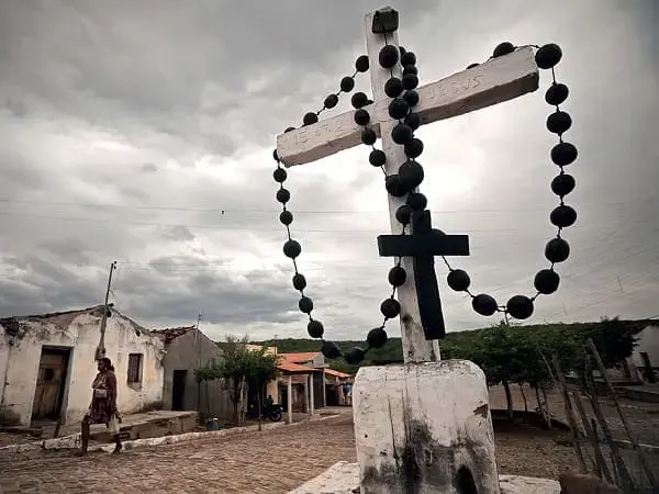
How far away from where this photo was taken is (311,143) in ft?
12.8

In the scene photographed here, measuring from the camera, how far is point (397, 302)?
10.2 ft

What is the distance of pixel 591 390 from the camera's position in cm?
365

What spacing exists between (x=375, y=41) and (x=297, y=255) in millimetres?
2084

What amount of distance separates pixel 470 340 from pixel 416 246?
515 inches

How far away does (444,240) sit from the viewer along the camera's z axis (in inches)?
118

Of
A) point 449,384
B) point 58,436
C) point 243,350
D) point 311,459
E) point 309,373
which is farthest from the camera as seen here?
point 309,373

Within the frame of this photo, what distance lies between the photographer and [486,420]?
2.53 metres

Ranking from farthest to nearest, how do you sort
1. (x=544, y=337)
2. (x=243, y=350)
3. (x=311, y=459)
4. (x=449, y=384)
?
1. (x=243, y=350)
2. (x=544, y=337)
3. (x=311, y=459)
4. (x=449, y=384)

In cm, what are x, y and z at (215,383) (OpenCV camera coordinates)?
(-651, 783, 2347)

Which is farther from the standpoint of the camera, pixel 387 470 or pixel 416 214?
pixel 416 214

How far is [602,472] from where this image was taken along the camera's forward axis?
11.7 ft

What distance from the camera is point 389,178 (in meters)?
3.31

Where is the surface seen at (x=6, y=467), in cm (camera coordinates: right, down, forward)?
(-622, 424, 788)

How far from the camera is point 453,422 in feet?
8.38

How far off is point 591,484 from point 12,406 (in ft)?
56.5

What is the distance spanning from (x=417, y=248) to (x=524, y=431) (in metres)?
13.4

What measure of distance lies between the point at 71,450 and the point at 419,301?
11.0m

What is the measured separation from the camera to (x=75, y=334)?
1652 centimetres

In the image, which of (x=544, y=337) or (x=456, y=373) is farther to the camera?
(x=544, y=337)

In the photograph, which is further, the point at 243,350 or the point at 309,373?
the point at 309,373

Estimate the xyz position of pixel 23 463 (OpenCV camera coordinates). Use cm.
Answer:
(-617, 437, 827)

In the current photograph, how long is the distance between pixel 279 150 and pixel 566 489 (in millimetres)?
3717
